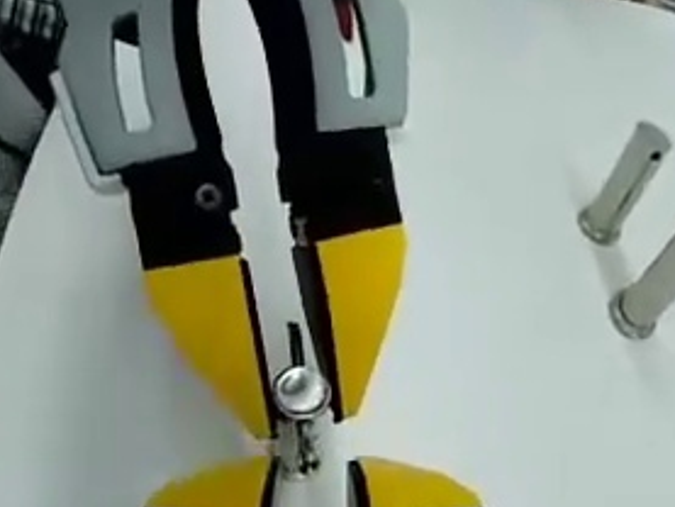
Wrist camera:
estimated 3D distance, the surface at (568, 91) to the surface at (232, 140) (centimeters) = 24
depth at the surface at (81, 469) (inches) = 6
